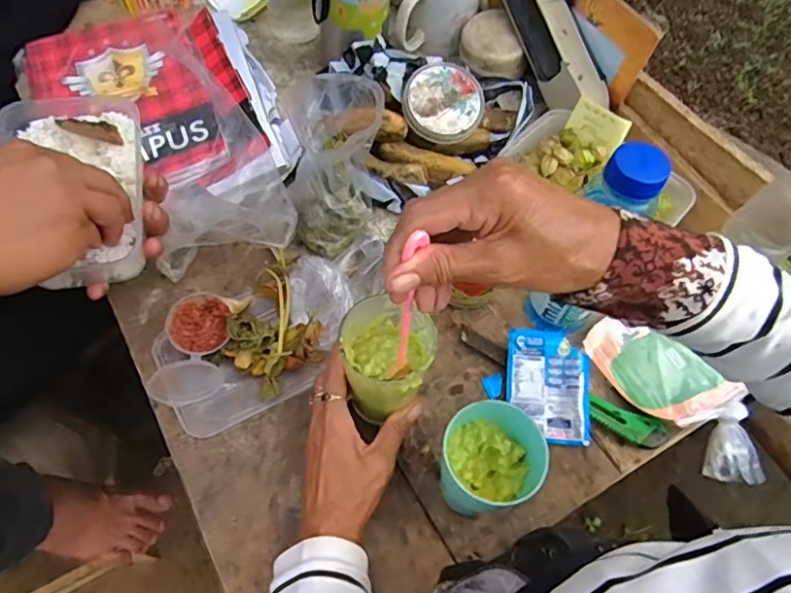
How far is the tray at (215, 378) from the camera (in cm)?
49.8
